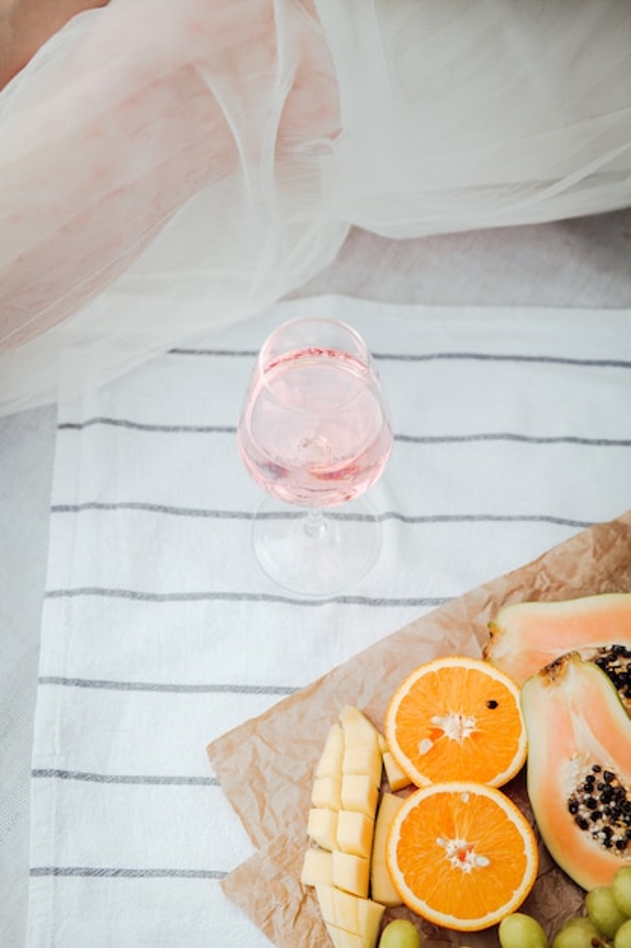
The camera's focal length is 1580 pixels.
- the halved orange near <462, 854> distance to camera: 80.0 cm
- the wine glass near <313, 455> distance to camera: 83.3 cm
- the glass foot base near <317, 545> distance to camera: 96.3 cm
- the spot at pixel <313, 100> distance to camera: 88.8 cm
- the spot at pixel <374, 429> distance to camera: 83.2 cm
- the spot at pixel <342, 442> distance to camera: 83.3 cm
